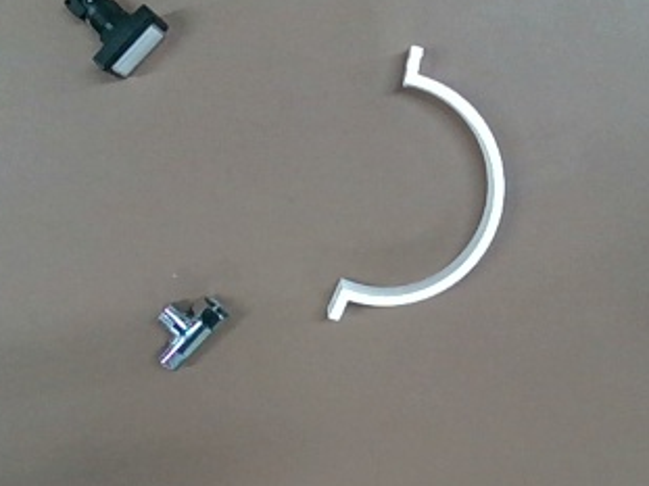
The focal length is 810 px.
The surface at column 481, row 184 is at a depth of fifty-seven centimetres.
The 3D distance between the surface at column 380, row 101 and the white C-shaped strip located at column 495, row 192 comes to ten centimetres.
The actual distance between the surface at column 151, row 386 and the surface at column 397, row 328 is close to nineteen centimetres.
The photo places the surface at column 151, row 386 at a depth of fifty-nine centimetres.
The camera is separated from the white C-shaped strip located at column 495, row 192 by fifty-six centimetres.
